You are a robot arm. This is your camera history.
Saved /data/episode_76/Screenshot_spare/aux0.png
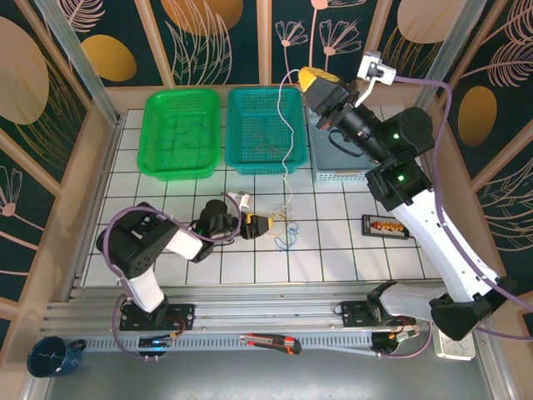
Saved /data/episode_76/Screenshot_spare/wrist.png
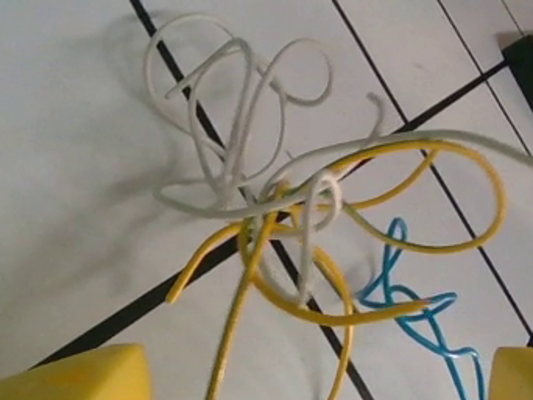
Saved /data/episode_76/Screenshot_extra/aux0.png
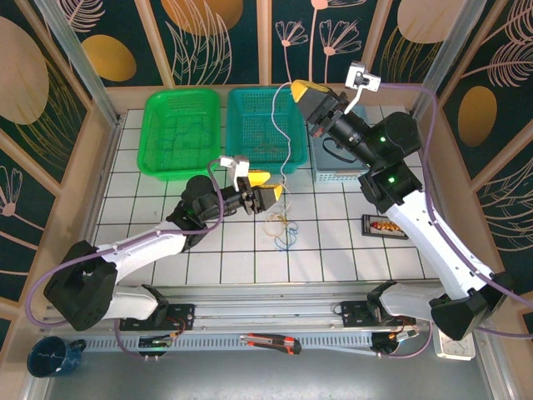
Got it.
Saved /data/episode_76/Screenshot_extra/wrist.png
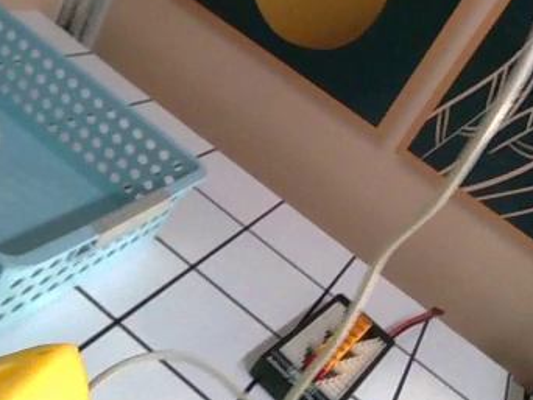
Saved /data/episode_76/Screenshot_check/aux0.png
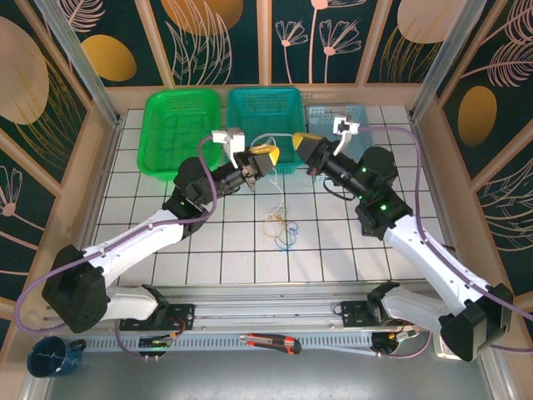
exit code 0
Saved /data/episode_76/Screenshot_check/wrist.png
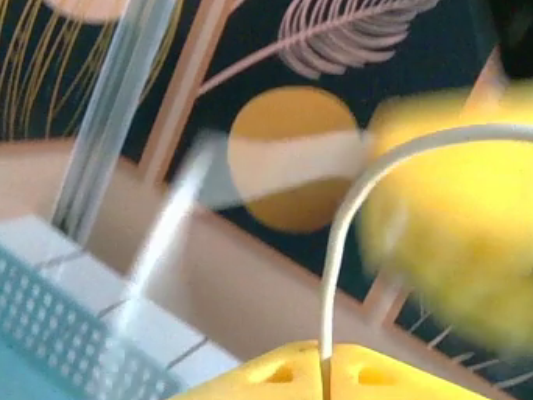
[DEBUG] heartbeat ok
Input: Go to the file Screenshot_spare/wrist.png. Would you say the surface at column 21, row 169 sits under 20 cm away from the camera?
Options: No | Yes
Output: Yes
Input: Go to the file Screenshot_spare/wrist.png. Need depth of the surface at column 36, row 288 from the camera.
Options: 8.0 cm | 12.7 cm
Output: 12.7 cm
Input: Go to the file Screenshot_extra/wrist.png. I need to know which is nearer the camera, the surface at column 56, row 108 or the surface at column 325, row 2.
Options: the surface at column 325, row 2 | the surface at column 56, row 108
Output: the surface at column 56, row 108
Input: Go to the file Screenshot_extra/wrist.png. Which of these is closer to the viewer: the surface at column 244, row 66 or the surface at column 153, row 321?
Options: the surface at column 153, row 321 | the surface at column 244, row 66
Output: the surface at column 153, row 321
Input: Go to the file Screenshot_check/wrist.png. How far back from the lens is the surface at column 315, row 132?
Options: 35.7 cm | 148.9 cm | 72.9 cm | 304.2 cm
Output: 72.9 cm
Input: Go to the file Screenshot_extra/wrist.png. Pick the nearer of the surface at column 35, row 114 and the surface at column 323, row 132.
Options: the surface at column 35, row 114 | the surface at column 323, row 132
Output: the surface at column 35, row 114
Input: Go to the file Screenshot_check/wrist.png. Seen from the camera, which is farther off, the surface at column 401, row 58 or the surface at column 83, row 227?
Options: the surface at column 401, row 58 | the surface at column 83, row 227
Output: the surface at column 83, row 227
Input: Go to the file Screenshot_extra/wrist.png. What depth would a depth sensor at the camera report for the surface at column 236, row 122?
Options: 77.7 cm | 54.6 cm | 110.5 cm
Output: 77.7 cm
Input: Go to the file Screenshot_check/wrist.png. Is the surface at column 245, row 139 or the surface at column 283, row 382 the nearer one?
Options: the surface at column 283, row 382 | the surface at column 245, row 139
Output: the surface at column 283, row 382
